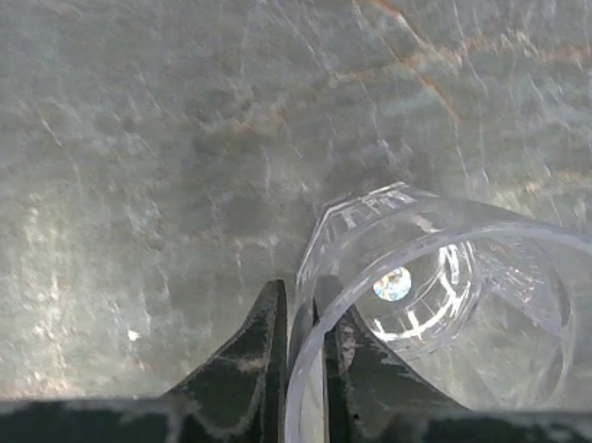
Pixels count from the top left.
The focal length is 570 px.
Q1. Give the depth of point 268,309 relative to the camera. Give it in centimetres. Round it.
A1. 12

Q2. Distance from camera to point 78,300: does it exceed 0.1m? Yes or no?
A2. Yes

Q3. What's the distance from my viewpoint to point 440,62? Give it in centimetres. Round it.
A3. 19

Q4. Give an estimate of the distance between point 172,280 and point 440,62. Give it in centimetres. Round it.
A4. 12

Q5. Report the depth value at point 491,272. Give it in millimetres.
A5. 207

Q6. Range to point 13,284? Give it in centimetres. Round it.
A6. 18

